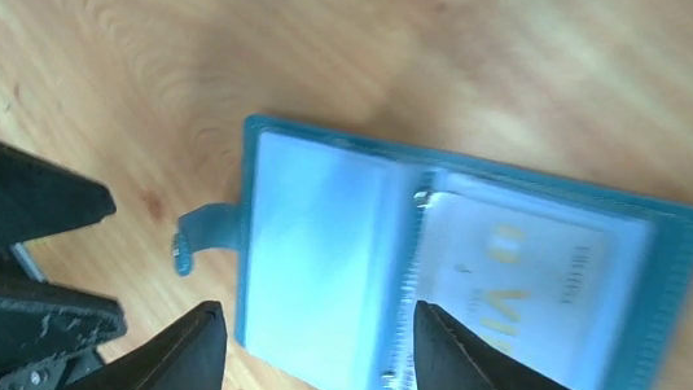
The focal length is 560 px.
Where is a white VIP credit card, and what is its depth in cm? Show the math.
Pixel: (531, 259)
Edge pixels: (419, 243), (626, 311)
Apparent span = sqrt((626 - 419)**2 + (311 - 243)**2) = 218 px
Real span ~ 6.3 cm
Depth = focal length * real span / apparent span = 560 * 6.3 / 218 = 16.2 cm
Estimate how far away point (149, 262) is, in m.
0.288
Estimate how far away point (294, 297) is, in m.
0.217
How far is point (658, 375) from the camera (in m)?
0.160
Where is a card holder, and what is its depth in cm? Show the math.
Pixel: (374, 226)
Edge pixels: (175, 236), (664, 346)
Apparent span = sqrt((664 - 175)**2 + (346 - 236)**2) = 501 px
Real span ~ 17.1 cm
Depth = focal length * real span / apparent span = 560 * 17.1 / 501 = 19.1 cm
